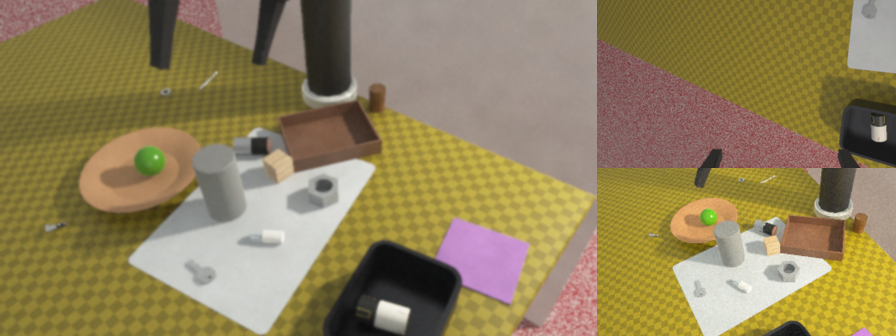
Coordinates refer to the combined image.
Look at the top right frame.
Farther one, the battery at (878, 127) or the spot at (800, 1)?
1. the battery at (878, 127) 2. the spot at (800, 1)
2
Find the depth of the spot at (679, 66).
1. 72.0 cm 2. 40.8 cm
1
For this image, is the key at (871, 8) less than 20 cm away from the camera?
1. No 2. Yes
1
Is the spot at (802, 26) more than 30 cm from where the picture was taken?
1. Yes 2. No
1
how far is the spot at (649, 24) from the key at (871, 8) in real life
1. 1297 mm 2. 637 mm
2
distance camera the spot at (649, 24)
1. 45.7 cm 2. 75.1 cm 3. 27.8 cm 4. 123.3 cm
2
